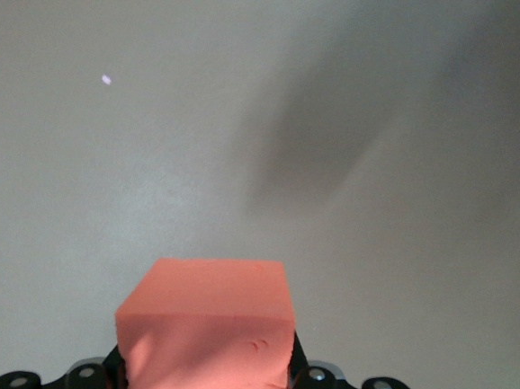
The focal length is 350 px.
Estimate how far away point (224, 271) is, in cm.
16.0
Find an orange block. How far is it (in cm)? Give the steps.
Position in the image: (205, 327)
Endpoints: (119, 344), (292, 344)
Span in the image = 292 - 119 = 173 px
Actual span ~ 6.0 cm
Distance from the camera = focal length * actual span / span in the image = 350 * 6.0 / 173 = 12.1 cm
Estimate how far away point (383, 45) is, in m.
0.285
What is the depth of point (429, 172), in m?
0.317
